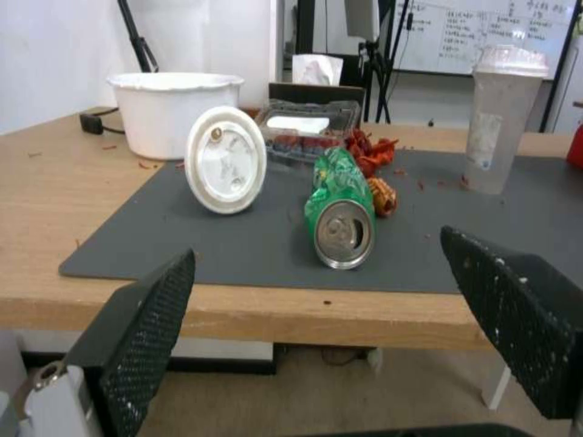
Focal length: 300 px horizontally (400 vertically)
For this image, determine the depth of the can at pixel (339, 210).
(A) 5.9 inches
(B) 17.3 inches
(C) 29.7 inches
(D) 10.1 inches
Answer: D
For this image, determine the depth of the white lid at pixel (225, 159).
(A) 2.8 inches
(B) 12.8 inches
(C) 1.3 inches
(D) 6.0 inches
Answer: B
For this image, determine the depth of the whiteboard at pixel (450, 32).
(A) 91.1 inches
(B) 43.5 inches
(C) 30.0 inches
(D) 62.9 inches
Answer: A
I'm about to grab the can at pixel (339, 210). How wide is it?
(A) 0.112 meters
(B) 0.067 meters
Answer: B
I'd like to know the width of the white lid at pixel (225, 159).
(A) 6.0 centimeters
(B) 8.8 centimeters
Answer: B
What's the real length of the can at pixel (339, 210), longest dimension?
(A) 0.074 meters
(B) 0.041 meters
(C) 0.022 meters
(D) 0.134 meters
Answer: D
